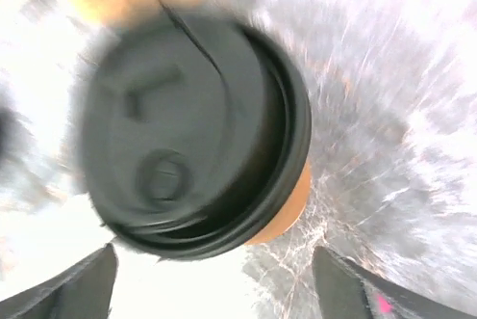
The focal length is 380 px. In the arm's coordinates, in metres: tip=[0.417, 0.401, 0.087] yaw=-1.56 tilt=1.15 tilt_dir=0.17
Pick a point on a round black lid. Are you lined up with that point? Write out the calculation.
Round black lid: pixel (175, 122)
Spot straight below the gripper: (214, 257)
Error right in the picture ≈ 0.003 m
Error up in the picture ≈ 0.037 m
Picture right, in the arm's axes = (cos(yaw), sin(yaw)) = (cos(-1.56), sin(-1.56)) = (0.011, -1.000)
Picture up, in the arm's axes = (-sin(yaw), cos(yaw)) = (1.000, 0.011)
Move = error right · picture right + error up · picture up = 0.003 · (0.011, -1.000) + 0.037 · (1.000, 0.011) = (0.037, -0.003) m
Target = tip + move = (0.417, 0.401) + (0.037, -0.003) = (0.454, 0.398) m
Length of the move = √(0.037² + (-0.003)²) = 0.037 m
Lined up (within 0.02 m)? 0.037 ≥ 0.02, so no
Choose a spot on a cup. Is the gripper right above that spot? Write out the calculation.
Cup: pixel (196, 131)
Spot straight below the gripper: (214, 257)
Error right in the picture ≈ 0.010 m (as if seen from straight overhead; perspective puts the point's pixel left of the landing spot)
Error up in the picture ≈ 0.033 m
Picture right, in the arm's axes = (cos(yaw), sin(yaw)) = (cos(-1.56), sin(-1.56)) = (0.011, -1.000)
Picture up, in the arm's axes = (-sin(yaw), cos(yaw)) = (1.000, 0.011)
Move = error right · picture right + error up · picture up = 0.010 · (0.011, -1.000) + 0.033 · (1.000, 0.011) = (0.033, -0.010) m
Target = tip + move = (0.417, 0.401) + (0.033, -0.010) = (0.450, 0.391) m
Length of the move = √(0.033² + (-0.010)²) = 0.034 m
Lined up (within 0.02 m)? 0.034 ≥ 0.02, so no
